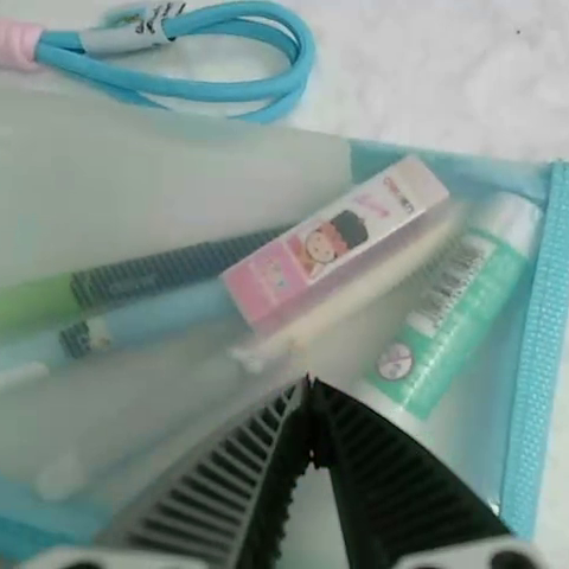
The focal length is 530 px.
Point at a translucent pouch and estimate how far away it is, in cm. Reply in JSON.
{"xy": [104, 184], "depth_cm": 18.4}
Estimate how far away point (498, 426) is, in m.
0.149
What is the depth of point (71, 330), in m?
0.168
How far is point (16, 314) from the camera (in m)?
0.170
